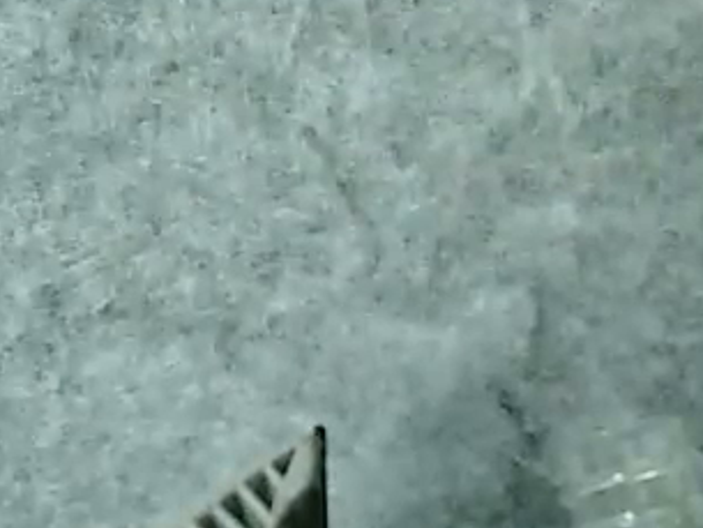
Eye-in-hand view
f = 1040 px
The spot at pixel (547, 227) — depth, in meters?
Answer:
0.152
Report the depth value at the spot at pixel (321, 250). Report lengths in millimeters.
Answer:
158
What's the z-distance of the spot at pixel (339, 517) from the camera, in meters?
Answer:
0.146
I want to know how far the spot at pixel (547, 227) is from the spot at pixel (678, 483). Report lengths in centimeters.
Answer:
4.1
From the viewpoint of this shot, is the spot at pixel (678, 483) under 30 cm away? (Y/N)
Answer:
Y
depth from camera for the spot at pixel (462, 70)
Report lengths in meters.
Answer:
0.162
